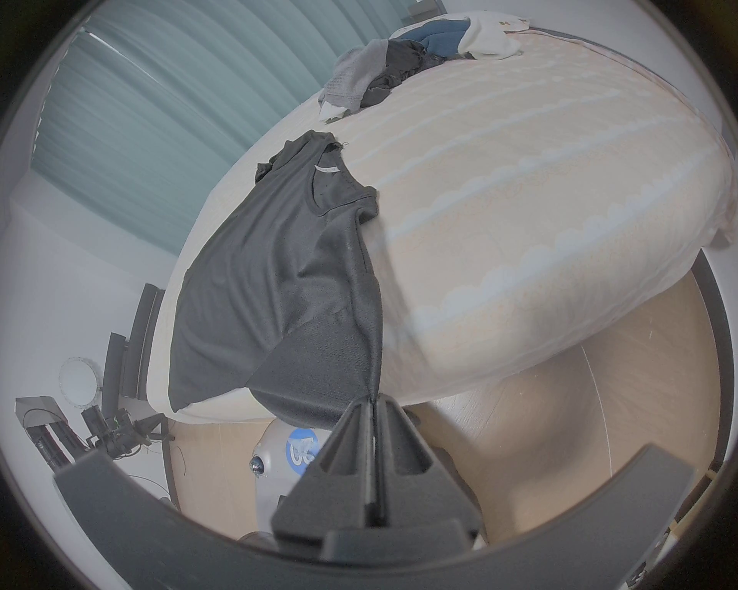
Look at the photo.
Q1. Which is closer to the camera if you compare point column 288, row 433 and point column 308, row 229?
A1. Point column 308, row 229

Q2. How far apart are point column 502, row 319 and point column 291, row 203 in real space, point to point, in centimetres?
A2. 27.8 cm

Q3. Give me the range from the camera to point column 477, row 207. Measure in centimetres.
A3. 12.9 cm

